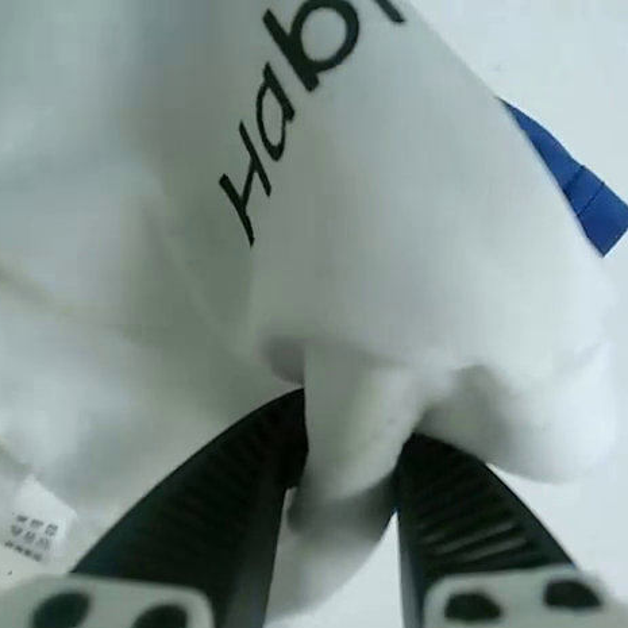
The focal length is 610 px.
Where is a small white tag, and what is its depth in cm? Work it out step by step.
Pixel: (35, 530)
Opposite edges: (23, 553), (52, 494)
Size in the image = √((52 − 23)² + (553 − 494)²) = 66 px
Actual size ≈ 2.2 cm
Depth = focal length × actual size / size in the image = 610 × 2.2 / 66 = 20.3 cm
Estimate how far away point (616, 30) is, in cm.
22.3
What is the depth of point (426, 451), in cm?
11.4
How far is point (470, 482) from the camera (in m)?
0.104
